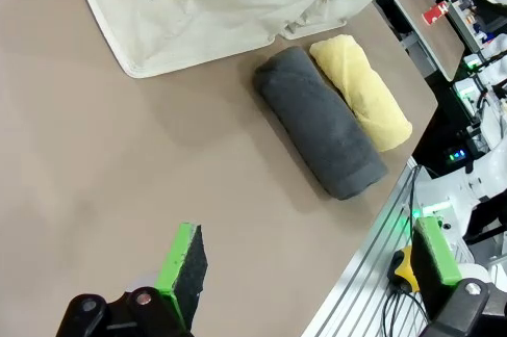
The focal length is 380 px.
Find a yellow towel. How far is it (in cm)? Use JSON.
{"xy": [341, 59], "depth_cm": 62.2}
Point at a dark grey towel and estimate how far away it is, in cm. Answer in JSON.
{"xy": [323, 129], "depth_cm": 46.8}
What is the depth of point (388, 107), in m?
0.625
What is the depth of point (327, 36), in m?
0.751
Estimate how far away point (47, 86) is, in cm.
29.1
